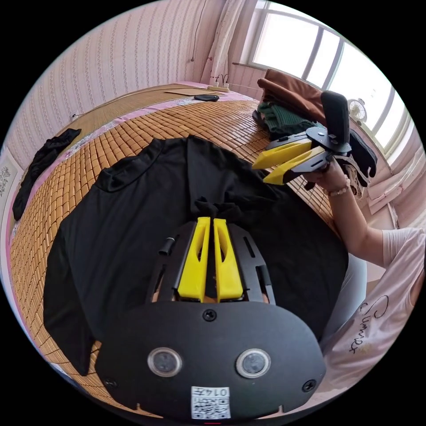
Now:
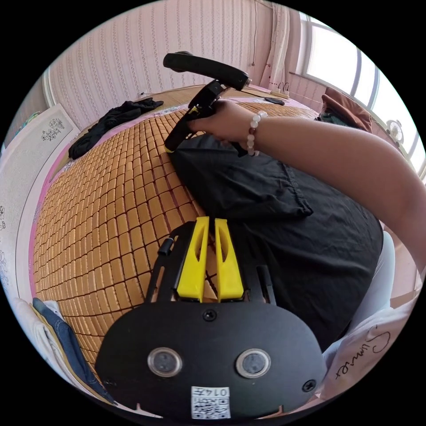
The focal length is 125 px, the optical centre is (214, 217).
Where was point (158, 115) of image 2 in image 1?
[65, 156]
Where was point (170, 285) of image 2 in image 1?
on the gripper
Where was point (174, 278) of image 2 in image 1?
on the gripper
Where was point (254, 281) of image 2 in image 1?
on the gripper
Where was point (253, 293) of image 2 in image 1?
on the gripper
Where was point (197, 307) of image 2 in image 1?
on the gripper
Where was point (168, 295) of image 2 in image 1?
on the gripper
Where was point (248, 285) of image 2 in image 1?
on the gripper
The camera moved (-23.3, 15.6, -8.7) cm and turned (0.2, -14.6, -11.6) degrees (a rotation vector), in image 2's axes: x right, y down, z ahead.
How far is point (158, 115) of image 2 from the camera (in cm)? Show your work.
Match in image 1: (65, 156)
Lens distortion: too large to triangulate
Depth by eye ≈ 51.8 cm
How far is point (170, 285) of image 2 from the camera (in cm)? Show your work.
Match in image 1: it moves with the camera, so can't triangulate
Depth by eye ≈ 6.2 cm
